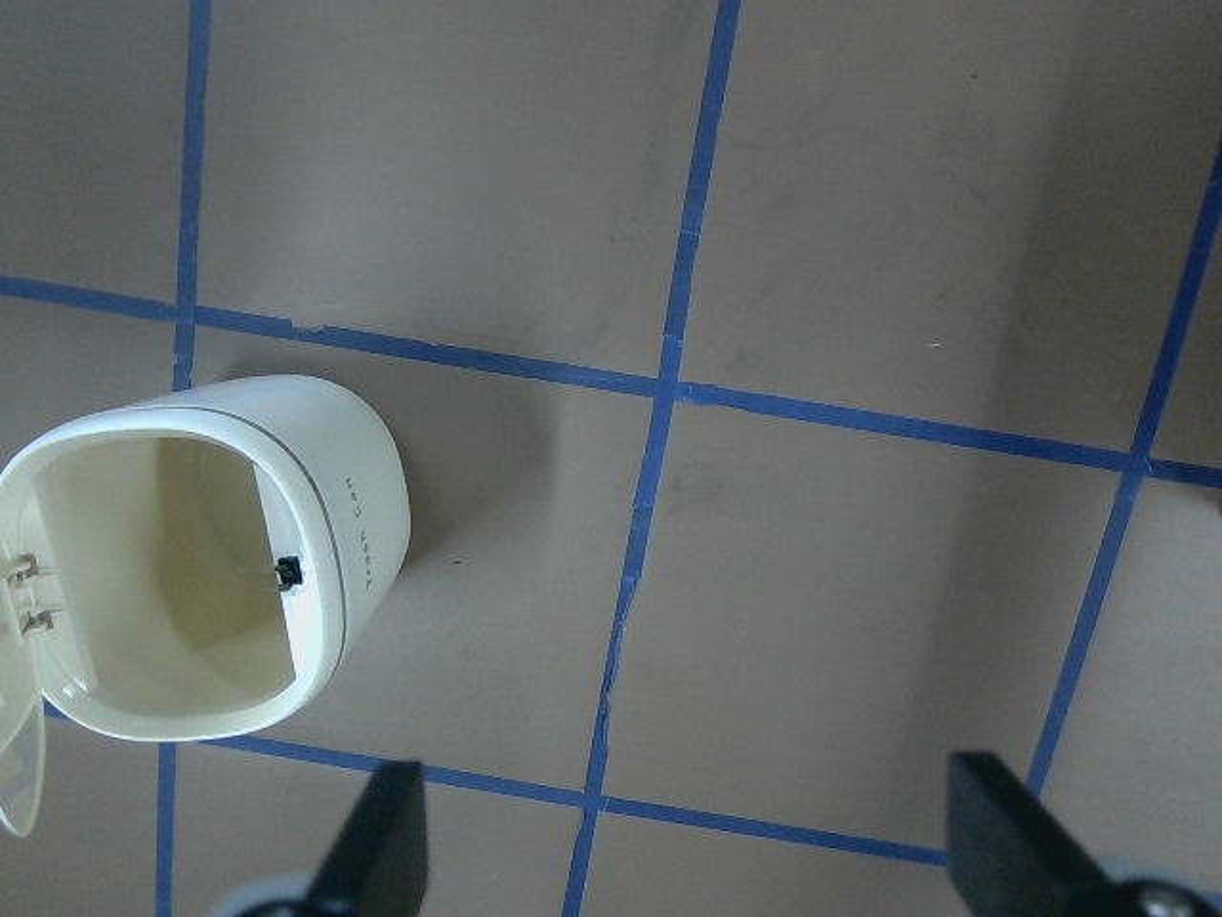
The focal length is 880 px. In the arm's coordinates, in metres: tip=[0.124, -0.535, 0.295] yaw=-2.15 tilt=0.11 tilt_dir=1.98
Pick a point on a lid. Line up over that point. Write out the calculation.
Lid: at (23, 740)
Where the gripper would land: (673, 469)
Gap right in the picture ≈ -0.237 m
Gap up in the picture ≈ -0.068 m
Picture right, in the arm's axes = (cos(yaw), sin(yaw)) = (cos(-2.15), sin(-2.15)) = (-0.547, -0.837)
Picture up, in the arm's axes = (-sin(yaw), cos(yaw)) = (0.837, -0.547)
Move = gap right × picture right + gap up × picture up = -0.237 × (-0.547, -0.837) + (-0.068) × (0.837, -0.547) = (0.073, 0.236) m
Target = tip + move = (0.124, -0.535) + (0.073, 0.236) = (0.197, -0.299) m
Length of the move = √(0.073² + 0.236²) = 0.247 m
Lined up to begin with (within 0.02 m)? 0.247 ≥ 0.02, so no
